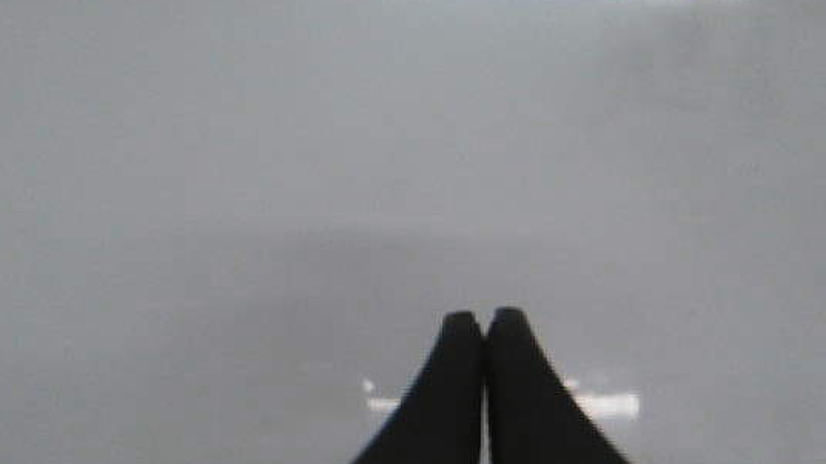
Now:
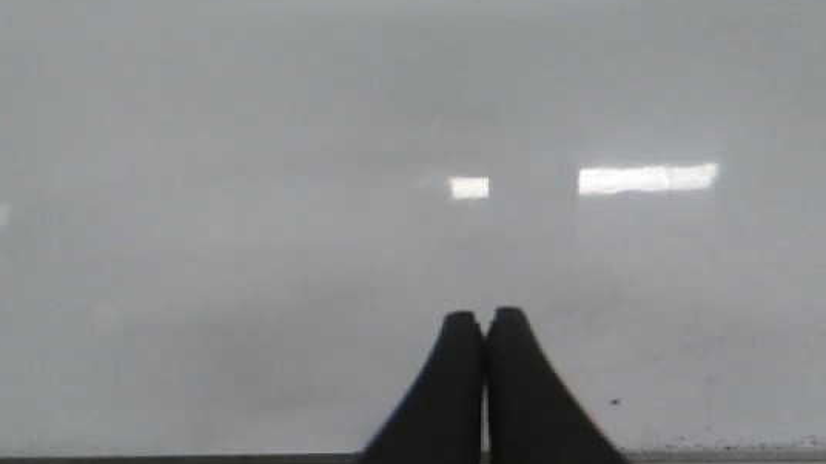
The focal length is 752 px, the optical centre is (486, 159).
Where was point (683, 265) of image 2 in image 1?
[604, 377]
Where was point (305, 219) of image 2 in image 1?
[241, 296]
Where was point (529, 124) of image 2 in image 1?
[470, 226]
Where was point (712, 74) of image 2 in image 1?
[638, 200]
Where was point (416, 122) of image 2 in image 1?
[365, 213]
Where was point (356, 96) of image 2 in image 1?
[312, 183]
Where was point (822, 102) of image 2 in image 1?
[732, 235]
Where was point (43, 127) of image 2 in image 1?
out of view
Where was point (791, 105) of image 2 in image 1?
[706, 235]
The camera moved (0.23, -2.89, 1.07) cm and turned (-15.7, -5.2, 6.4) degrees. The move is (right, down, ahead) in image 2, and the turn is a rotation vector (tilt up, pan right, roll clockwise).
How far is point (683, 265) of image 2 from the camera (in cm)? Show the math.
Match in image 1: (604, 377)
Lens distortion: small
Without the rotation = (604, 377) rotated by (15.7, 5.2, -6.4) degrees = (681, 150)
Disparity in y = 150 − 265 = -115 px
Pixels from centre = 150 − 159 = -9 px
Depth = (focal length × move down − pixels from centre × move ahead) ÷ disparity = (752 × (-2.89) − (-9) × 1.07) ÷ (-115) = (-2173.28 − (-9.63)) ÷ (-115) = -2163.65 ÷ (-115) = 18.8 cm
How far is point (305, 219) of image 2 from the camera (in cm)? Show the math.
Match in image 1: (241, 296)
Lens distortion: small
Without the rotation = (241, 296) rotated by (15.7, 5.2, -6.4) degrees = (323, 109)
Disparity in y = 109 − 219 = -110 px
Pixels from centre = 109 − 159 = -50 px
Depth = (focal length × move down − pixels from centre × move ahead) ÷ disparity = (752 × (-2.89) − (-50) × 1.07) ÷ (-110) = (-2173.28 − (-53.5)) ÷ (-110) = -2119.78 ÷ (-110) = 19.3 cm
